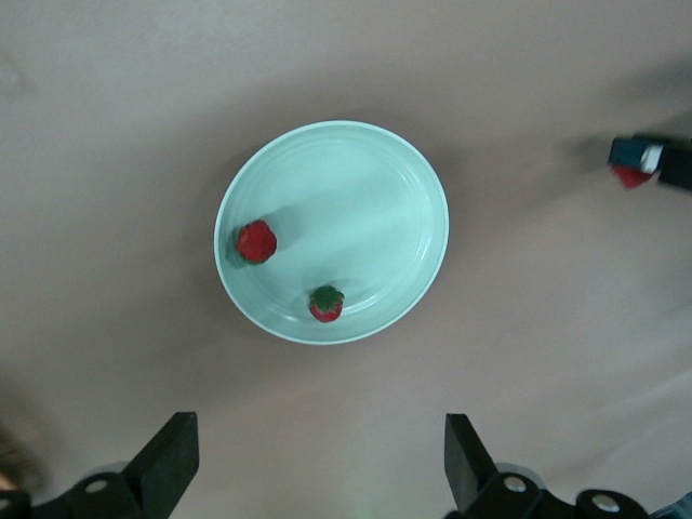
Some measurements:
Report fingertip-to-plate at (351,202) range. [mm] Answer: ~227 mm
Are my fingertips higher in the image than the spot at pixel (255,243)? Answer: no
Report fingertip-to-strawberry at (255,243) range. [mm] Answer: ~193 mm
